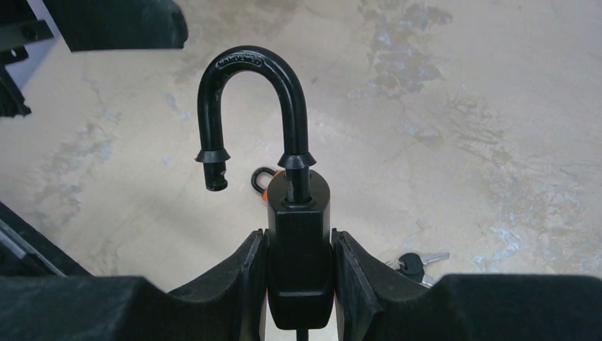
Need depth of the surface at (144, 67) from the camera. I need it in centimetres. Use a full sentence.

From the lens, the surface at (144, 67) is about 48.4 centimetres away.

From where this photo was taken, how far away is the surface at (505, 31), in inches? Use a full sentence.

The surface at (505, 31) lies at roughly 14.9 inches from the camera.

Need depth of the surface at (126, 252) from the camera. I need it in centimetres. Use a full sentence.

From the lens, the surface at (126, 252) is about 40.7 centimetres away.

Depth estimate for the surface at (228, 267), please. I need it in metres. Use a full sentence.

Measured from the camera, the surface at (228, 267) is 0.092 metres away.

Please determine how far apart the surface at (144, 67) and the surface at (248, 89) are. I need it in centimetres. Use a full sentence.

Going straight from the surface at (144, 67) to the surface at (248, 89) covers 19.0 centimetres.

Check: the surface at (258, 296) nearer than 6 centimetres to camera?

No

